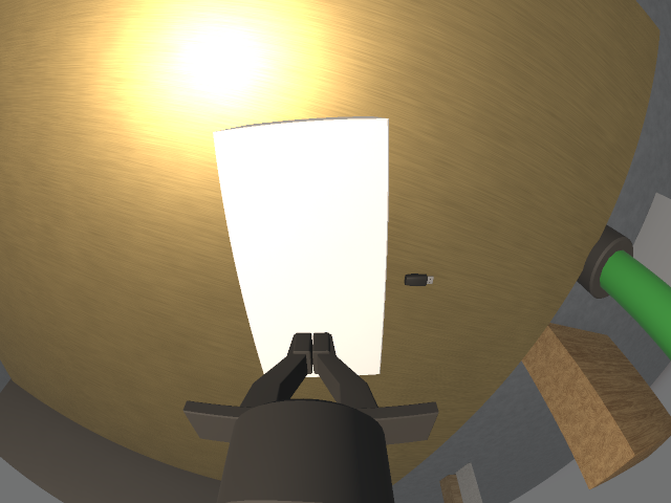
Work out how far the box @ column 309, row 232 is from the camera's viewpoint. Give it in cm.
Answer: 18.0
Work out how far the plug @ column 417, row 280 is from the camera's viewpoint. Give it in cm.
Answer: 27.8
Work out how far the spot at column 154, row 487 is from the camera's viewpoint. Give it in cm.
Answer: 45.8
